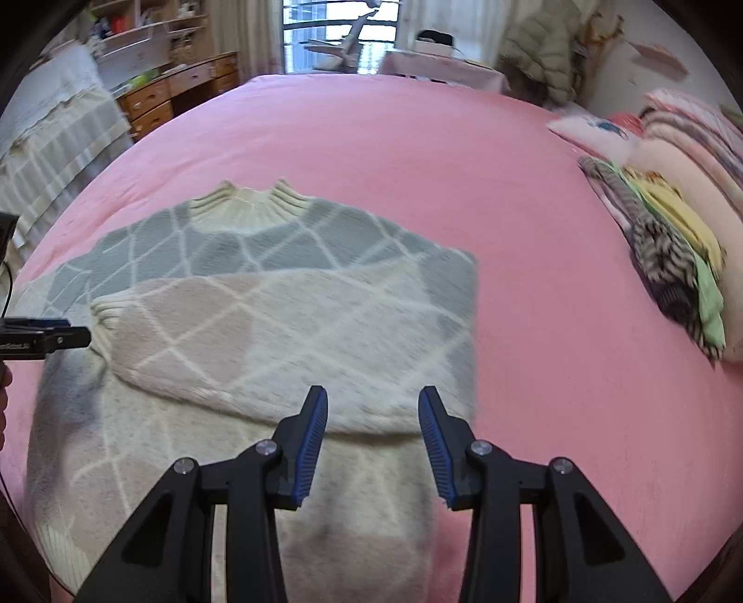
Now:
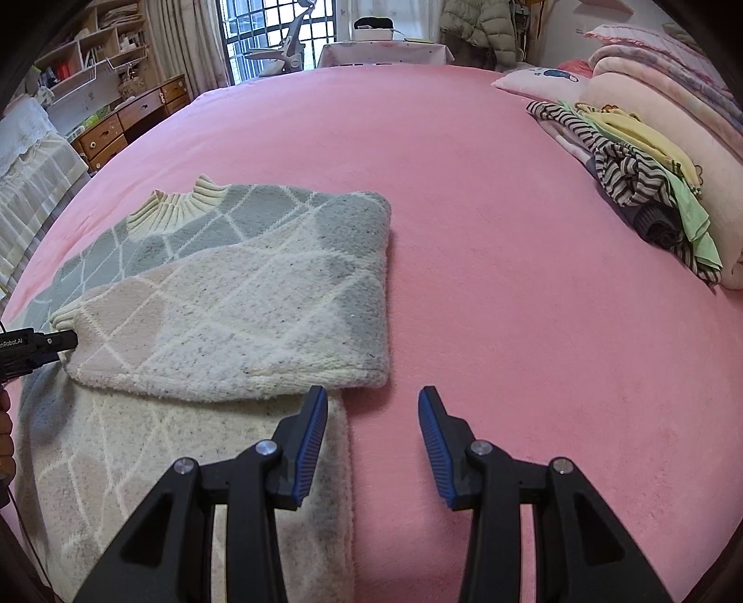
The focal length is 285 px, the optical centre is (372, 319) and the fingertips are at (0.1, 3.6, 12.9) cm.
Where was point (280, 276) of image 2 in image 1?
[388, 320]
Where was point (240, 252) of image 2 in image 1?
[338, 280]
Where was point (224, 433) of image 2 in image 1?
[328, 458]
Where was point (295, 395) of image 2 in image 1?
[409, 434]
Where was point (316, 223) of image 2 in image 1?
[420, 273]
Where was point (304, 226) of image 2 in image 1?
[407, 272]
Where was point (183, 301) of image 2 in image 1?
[275, 321]
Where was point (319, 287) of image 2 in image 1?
[431, 342]
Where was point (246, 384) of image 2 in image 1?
[366, 422]
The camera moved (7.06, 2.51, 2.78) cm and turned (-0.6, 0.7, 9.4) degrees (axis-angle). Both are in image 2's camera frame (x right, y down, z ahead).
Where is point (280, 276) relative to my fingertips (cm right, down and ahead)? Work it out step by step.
Match in image 1: (388, 320)
Lens distortion: small
With the camera's turn undone = (388, 320) rotated by (0.6, -0.7, -9.4) degrees = (384, 315)
Parallax in x = 384 − 280 = 104 px
Pixels from centre = 384 − 372 = 12 px
Depth = (focal length × move right − pixels from centre × move ahead) ÷ parallax = (285 × 7.06 − 12 × 2.78) ÷ 104 = (2012.1 − 33.36) ÷ 104 = 1978.74 ÷ 104 = 19.0 cm
Right of the camera ≈ -6.4 cm
Down from the camera ≈ -3.0 cm
Offset = (right, down, depth) − fingertips = (-6.4, -3.0, 19.0) − (0.1, 3.6, 12.9) = (-6.5, -6.6, 6.1) cm
If I closed now, would that point be between the fingertips? no
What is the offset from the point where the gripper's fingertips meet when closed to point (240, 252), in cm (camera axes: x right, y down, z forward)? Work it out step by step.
Match in image 1: (338, 280)
Lens distortion: too large to triangulate
Estimated depth ≈ 20.8 cm
Right of the camera ≈ -10.6 cm
Down from the camera ≈ -5.5 cm
Offset = (right, down, depth) − fingertips = (-10.6, -5.5, 20.8) − (0.1, 3.6, 12.9) = (-10.7, -9.1, 7.9) cm
If I closed now, would that point be between the fingertips? no
